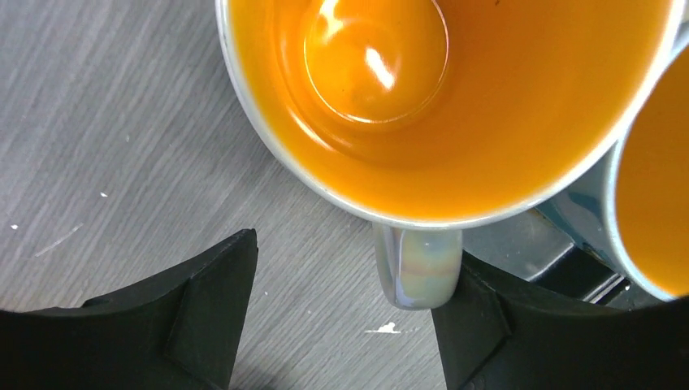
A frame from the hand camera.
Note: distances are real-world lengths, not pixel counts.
Distance (the spot at pixel (280, 146), the spot at pixel (540, 64)): 8.1 cm.
depth of the spot at pixel (480, 23): 14.0 cm.
range the spot at pixel (117, 297) to the spot at pixel (347, 375): 20.1 cm.
farther item, the spot at pixel (347, 375) vs the spot at pixel (117, 297): The spot at pixel (347, 375).
distant one of the spot at pixel (572, 258), the spot at pixel (540, 64): The spot at pixel (572, 258).
the spot at pixel (54, 269) depth: 20.6 cm.
the spot at pixel (280, 146) depth from viewpoint: 6.9 cm.
